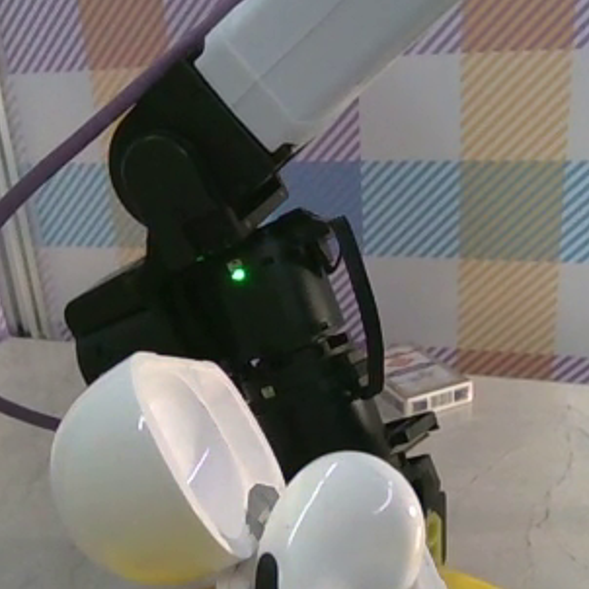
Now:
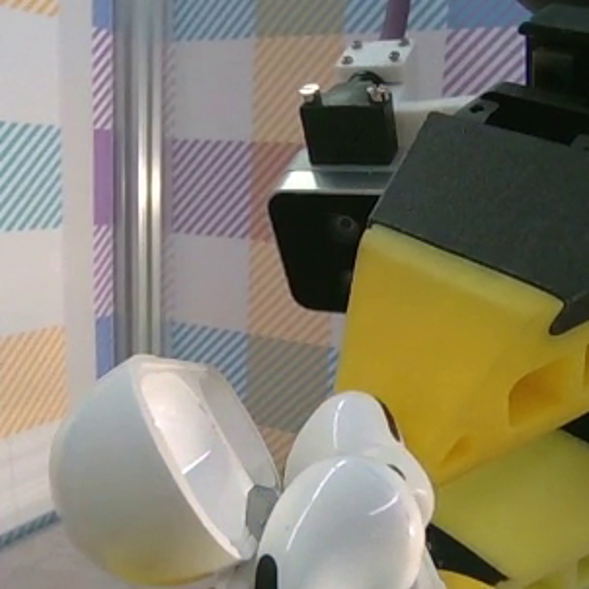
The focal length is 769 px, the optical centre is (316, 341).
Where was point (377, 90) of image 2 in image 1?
moved
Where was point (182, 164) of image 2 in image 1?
[5, 2]
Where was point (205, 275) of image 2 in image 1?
[51, 112]
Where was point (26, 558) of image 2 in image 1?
out of view
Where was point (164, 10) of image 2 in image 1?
out of view
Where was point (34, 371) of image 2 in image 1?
out of view
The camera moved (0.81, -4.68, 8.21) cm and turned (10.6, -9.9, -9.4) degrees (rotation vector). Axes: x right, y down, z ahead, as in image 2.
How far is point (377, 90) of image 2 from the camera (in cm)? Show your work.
Same point in image 1: it moved, so can't triangulate
Depth ≈ 19.0 cm
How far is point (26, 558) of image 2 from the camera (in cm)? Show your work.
Same point in image 1: out of view, so can't triangulate
Depth ≈ 61.5 cm
